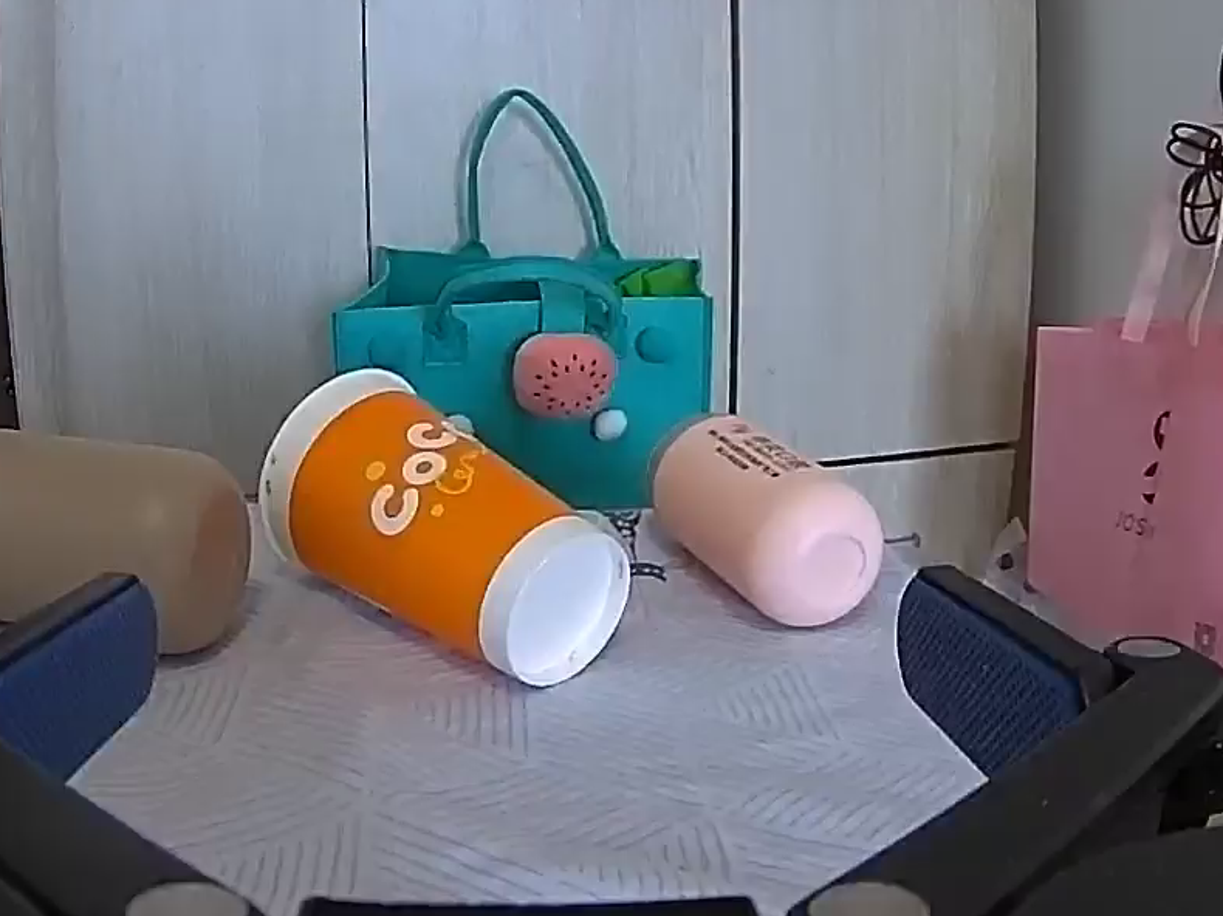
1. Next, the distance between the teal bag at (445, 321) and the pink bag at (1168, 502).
0.600 meters
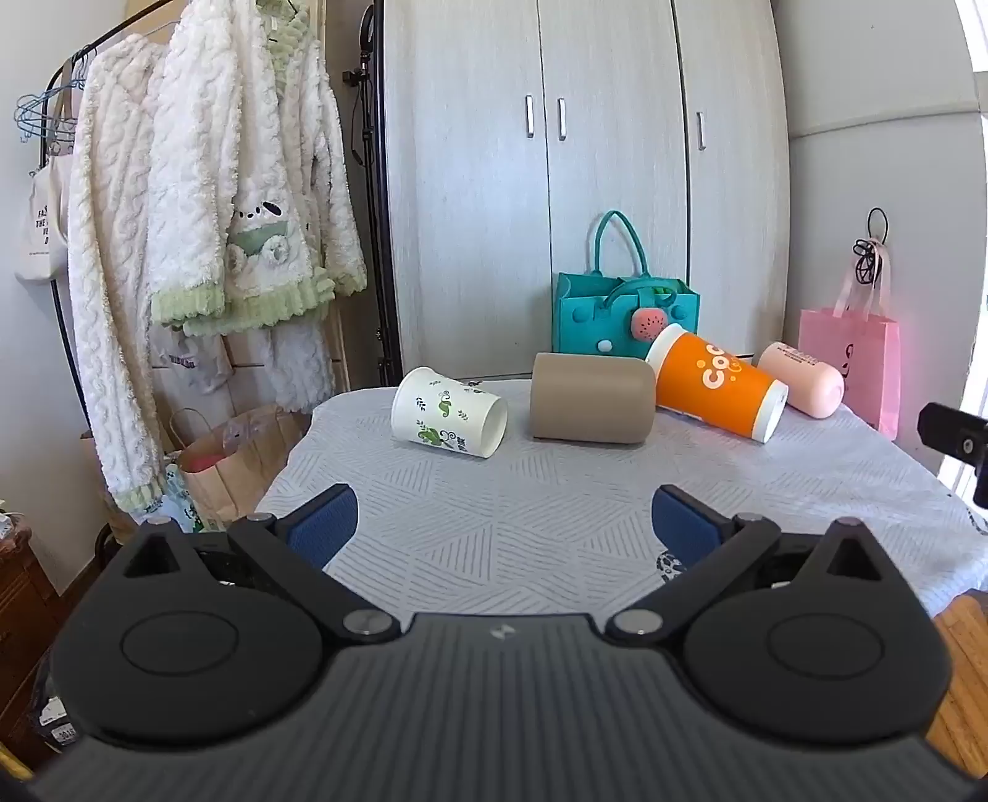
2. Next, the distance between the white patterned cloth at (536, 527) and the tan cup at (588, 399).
0.123 meters
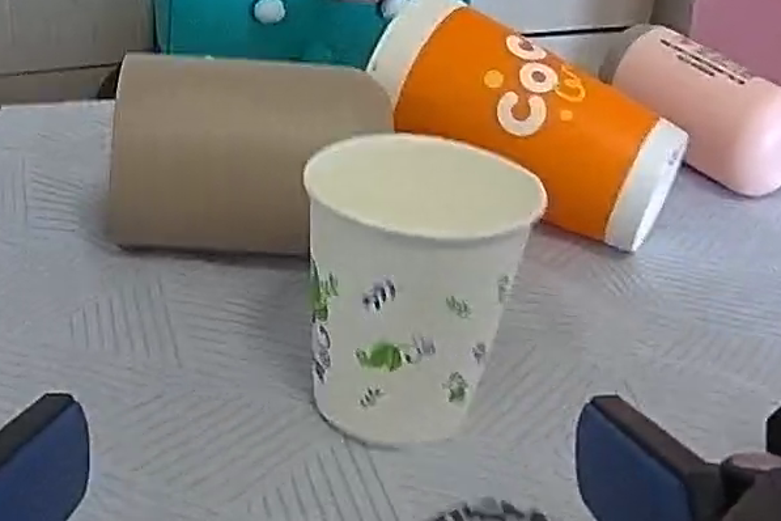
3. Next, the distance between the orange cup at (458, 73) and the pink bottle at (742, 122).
0.158 meters
